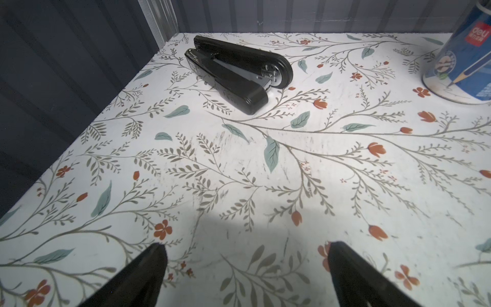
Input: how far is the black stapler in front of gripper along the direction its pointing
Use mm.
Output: 182
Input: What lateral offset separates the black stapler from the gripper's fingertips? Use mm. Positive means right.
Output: -7
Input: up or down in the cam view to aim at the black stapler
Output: up
